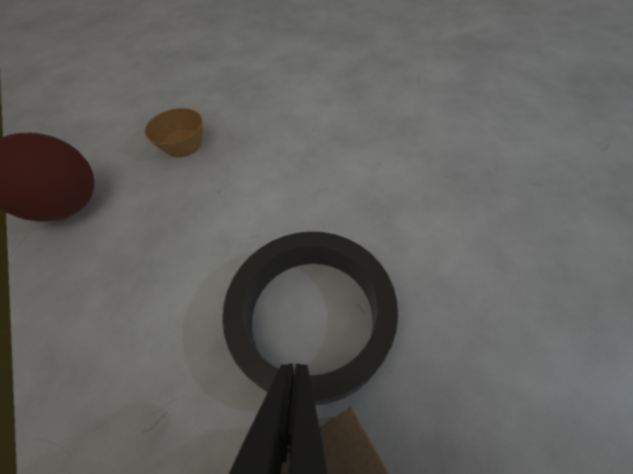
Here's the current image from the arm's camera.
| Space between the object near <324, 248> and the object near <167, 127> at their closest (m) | 0.133 |
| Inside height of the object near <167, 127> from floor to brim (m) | 0.017 |
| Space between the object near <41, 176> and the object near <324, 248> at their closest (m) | 0.140 |
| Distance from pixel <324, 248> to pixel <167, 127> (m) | 0.206 |
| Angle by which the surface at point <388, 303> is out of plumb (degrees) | 90 |
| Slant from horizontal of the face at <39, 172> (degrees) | 52 |
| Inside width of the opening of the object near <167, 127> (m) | 0.048 |
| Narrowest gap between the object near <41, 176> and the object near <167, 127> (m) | 0.048 |
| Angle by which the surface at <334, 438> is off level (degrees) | 0 |
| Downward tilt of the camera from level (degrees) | 57 |
